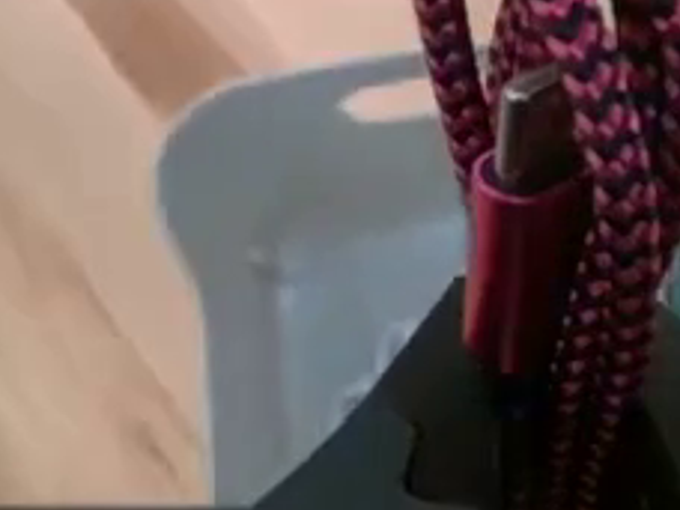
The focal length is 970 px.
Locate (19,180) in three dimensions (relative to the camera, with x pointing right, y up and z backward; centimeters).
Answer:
(-9.6, 2.3, -30.0)

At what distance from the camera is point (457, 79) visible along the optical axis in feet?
0.248

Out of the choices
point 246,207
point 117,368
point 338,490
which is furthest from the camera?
point 117,368

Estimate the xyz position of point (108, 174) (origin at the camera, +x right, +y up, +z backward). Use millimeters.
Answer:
(-69, 25, -295)

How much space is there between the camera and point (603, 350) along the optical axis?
7.2 cm

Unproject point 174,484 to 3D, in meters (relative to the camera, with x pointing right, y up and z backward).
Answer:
(-0.044, -0.062, -0.275)

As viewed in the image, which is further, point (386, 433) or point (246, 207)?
point (246, 207)

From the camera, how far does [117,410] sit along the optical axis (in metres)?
0.281

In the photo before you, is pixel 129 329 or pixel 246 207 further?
pixel 129 329

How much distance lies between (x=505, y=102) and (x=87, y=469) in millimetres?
235

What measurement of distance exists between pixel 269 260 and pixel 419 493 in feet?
0.692

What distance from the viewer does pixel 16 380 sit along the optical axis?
28.8 cm

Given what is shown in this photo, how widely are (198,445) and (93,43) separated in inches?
5.04

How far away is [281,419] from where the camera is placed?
0.268 m

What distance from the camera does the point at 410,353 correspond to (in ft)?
0.273

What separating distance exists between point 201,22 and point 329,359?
0.371ft

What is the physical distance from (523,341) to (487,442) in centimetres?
1.0

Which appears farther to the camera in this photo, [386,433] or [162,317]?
[162,317]

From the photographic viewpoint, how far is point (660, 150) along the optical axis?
0.222 feet

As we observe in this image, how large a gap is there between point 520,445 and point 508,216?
0.79 inches

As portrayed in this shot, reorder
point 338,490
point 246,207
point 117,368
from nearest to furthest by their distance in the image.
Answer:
point 338,490 → point 246,207 → point 117,368

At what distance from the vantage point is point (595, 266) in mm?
70

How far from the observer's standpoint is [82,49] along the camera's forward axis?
12.01 inches
